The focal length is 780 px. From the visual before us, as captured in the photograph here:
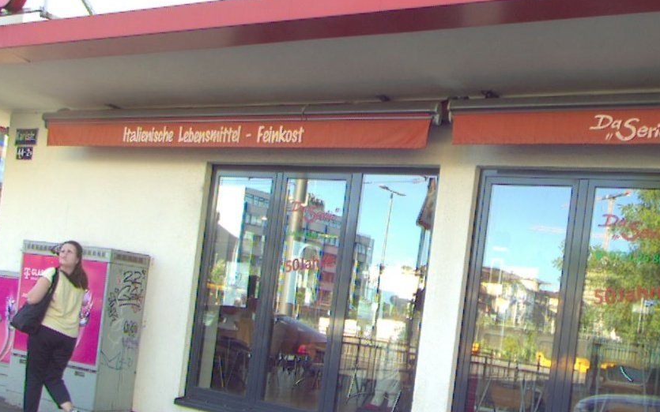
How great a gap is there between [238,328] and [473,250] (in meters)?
3.86

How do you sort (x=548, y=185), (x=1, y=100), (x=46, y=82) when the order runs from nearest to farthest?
(x=548, y=185), (x=46, y=82), (x=1, y=100)

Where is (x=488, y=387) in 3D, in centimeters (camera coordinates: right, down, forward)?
(142, 156, 675)

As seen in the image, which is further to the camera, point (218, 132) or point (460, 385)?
point (218, 132)

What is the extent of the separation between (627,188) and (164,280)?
188 inches

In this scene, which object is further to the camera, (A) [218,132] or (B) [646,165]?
(A) [218,132]

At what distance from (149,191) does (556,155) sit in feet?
14.7

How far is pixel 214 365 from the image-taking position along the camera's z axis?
7958 millimetres

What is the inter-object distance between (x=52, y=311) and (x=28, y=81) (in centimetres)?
267

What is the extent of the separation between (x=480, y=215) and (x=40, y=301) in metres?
3.81

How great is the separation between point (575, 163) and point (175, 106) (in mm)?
4361

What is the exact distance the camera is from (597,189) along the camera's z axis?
19.4 feet

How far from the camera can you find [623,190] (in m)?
5.82

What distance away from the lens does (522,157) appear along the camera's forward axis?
623 centimetres

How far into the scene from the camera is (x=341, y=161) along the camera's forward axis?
7.24 metres

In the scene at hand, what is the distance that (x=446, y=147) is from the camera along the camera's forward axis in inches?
261

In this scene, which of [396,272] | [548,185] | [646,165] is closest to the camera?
[646,165]

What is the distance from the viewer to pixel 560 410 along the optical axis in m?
5.73

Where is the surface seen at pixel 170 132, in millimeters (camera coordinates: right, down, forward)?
(-1530, -656, 7955)

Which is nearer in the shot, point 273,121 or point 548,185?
point 548,185

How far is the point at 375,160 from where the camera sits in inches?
277

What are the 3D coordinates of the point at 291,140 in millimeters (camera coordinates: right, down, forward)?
(-328, -541, 7132)

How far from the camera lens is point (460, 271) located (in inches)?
251
